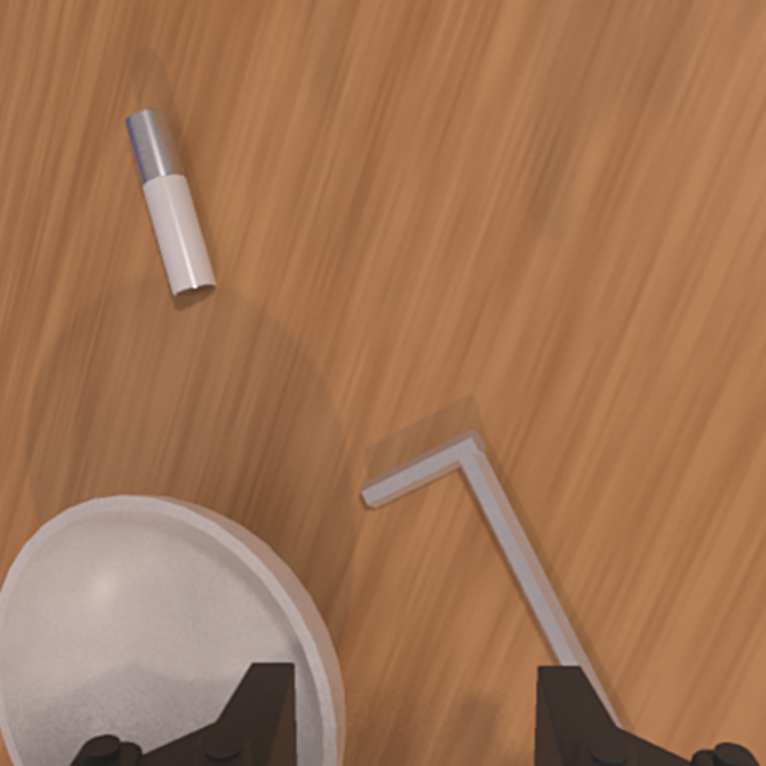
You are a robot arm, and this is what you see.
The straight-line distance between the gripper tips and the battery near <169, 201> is 13.2 cm.
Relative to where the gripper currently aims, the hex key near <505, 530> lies 1.9 cm right and 1.2 cm up.
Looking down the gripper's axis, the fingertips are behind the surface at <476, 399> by 6.4 cm.
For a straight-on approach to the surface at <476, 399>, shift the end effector 1.3 cm right and 3.8 cm up.
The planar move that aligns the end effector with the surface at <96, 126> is 8.3 cm left and 10.0 cm up.
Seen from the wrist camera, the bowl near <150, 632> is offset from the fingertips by 6.9 cm left.
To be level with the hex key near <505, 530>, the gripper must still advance 5.4 cm.
